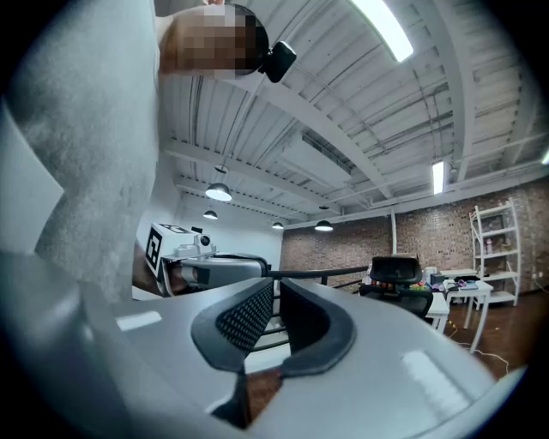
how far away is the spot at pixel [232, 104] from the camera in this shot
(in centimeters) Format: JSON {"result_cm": 146.0}
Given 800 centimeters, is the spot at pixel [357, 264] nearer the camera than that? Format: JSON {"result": true}
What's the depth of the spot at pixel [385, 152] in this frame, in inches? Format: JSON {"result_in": 71.3}
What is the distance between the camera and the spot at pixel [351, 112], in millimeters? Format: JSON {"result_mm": 1354}
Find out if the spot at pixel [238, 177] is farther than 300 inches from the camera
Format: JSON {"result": false}
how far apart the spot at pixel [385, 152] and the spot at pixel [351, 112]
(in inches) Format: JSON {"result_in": 43.8}
